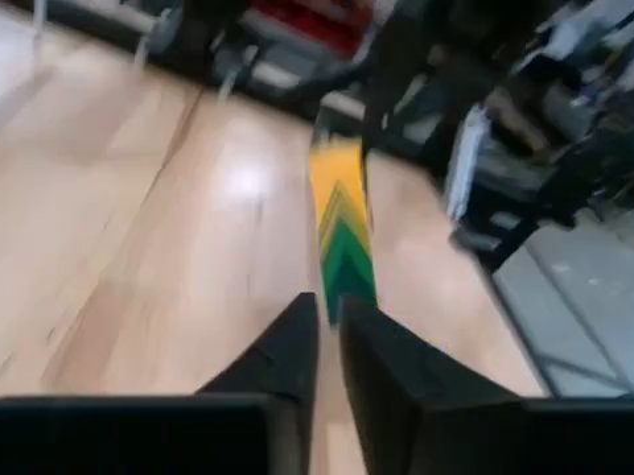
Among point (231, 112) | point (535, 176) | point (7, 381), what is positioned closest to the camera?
point (7, 381)

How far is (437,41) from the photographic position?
0.237 meters

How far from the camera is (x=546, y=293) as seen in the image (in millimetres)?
2407

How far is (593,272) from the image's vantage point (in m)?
2.957

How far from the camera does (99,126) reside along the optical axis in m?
0.363

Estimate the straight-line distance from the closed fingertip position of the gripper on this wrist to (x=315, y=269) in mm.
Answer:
228

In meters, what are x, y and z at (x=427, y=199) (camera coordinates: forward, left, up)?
(0.557, -0.140, 0.048)

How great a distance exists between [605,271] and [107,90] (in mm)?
3481

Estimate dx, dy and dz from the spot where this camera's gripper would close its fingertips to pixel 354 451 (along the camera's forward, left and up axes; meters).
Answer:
(0.116, -0.016, -0.094)

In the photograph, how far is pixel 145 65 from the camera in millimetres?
507

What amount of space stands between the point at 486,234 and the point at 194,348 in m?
0.559

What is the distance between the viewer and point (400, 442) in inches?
2.54

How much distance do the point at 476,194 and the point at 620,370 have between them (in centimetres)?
199.7

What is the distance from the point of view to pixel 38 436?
3.4 centimetres

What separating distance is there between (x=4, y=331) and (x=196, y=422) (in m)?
0.213

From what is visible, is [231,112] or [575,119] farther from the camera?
[231,112]

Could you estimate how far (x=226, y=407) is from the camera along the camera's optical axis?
34mm

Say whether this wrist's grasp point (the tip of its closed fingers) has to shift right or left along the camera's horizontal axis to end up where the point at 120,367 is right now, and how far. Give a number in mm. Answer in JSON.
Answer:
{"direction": "left", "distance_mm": 101}

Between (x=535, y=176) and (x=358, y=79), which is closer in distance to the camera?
(x=358, y=79)

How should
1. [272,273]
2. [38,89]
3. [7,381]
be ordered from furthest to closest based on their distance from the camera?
1. [38,89]
2. [272,273]
3. [7,381]

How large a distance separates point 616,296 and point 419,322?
304.7 centimetres

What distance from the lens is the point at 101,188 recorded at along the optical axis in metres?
0.301

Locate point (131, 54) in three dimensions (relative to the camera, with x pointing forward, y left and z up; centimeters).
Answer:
(51.3, 22.9, 22.5)

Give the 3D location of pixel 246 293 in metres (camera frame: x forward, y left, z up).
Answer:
(0.283, 0.048, -0.037)

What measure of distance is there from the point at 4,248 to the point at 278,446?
0.254m

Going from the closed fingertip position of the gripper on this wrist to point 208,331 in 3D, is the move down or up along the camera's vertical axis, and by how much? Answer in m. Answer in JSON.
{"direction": "down", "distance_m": 0.035}
